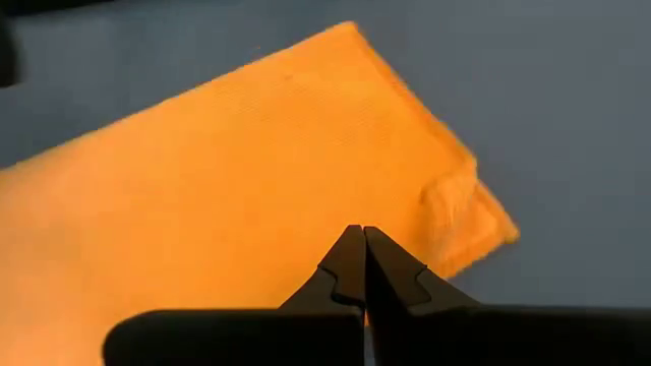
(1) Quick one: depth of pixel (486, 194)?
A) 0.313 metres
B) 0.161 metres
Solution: B
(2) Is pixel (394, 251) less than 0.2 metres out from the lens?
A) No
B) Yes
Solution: B
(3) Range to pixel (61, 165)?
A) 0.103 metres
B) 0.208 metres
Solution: B
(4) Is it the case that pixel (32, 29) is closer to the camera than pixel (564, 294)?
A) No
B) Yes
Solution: A
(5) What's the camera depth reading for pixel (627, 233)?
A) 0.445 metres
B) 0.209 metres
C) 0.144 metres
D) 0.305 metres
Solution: C
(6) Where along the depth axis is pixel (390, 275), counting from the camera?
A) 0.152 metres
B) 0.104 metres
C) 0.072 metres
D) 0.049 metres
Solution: C
